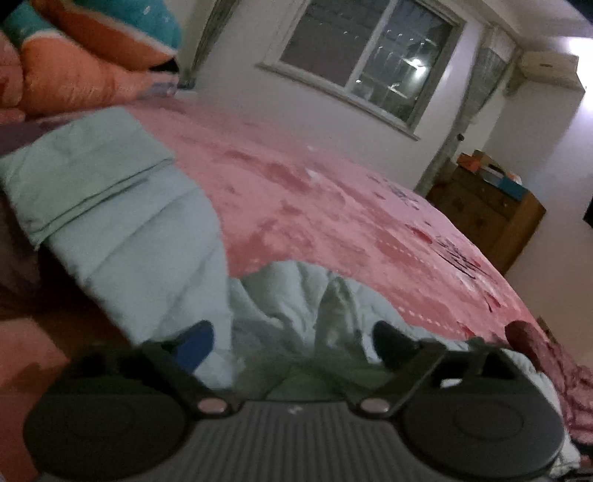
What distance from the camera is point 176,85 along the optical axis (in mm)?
1162

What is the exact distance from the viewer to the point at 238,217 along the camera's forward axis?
1.183 feet

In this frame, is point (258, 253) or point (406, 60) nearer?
point (258, 253)

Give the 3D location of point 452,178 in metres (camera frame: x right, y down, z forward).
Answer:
(1.307, -0.683, 1.898)

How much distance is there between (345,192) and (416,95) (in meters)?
1.99

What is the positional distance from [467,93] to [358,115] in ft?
3.35

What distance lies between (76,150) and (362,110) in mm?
2228

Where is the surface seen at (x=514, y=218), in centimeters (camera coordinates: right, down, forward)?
(134.3, -26.8, 124.6)

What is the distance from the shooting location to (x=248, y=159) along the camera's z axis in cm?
57.7

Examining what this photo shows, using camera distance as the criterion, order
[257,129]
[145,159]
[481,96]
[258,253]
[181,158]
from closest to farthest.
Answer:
1. [145,159]
2. [258,253]
3. [181,158]
4. [257,129]
5. [481,96]

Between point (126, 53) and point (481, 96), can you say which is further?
point (481, 96)

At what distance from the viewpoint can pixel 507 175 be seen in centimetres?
142.7

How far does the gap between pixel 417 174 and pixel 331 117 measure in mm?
883

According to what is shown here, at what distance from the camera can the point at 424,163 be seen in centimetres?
207.7

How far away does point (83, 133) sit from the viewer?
0.424 feet

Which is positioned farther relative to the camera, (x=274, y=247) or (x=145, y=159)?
(x=274, y=247)

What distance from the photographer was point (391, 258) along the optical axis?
0.45m

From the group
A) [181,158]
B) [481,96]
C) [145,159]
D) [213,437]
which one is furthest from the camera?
[481,96]

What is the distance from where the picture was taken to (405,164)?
6.910 feet

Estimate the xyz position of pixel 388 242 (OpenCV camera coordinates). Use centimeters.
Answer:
(18.2, -3.8, 49.8)

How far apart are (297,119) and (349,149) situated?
0.49 meters

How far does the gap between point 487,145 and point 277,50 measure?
194.0 cm

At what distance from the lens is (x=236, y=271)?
0.28 m
